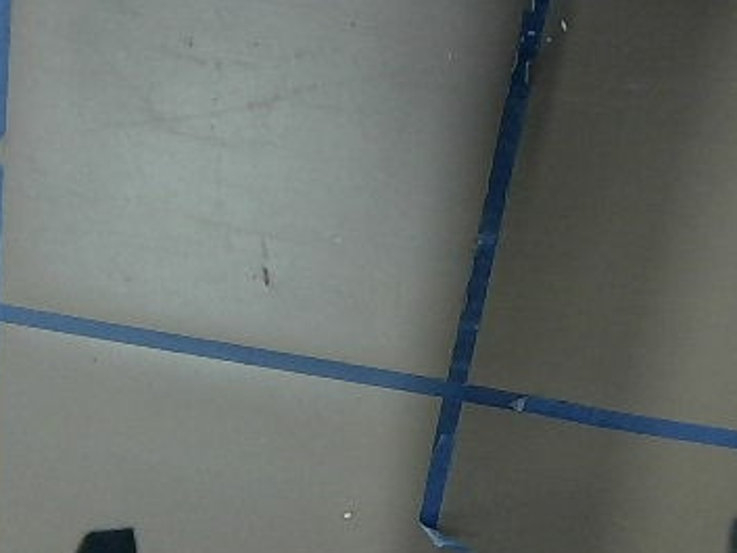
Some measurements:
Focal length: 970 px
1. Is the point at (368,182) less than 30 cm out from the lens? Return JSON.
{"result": false}
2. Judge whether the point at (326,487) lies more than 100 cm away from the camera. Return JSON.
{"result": false}
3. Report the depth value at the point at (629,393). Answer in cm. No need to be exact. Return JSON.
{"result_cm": 49}
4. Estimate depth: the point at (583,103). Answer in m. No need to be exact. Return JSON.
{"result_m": 0.43}
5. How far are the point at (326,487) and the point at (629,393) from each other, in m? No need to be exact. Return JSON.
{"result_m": 0.16}
